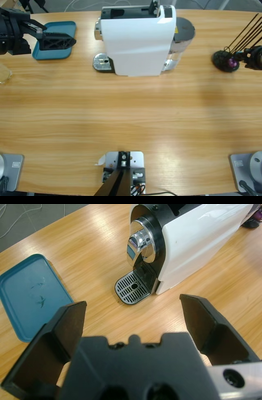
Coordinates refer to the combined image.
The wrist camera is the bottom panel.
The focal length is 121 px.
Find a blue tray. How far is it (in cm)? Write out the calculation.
Position in the image: (28, 298)
Edge pixels: (6, 313), (59, 280)
Span in the image = √((59 − 6)² + (313 − 280)²) = 62 px
True span ≈ 17.0 cm
Distance from the camera = focal length × true span ÷ span in the image = 121 × 17.0 ÷ 62 = 33.2 cm
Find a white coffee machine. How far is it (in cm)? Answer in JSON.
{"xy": [196, 241], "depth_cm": 18.1}
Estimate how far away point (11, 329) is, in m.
0.329
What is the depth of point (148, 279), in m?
0.283
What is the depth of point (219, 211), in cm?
16.6
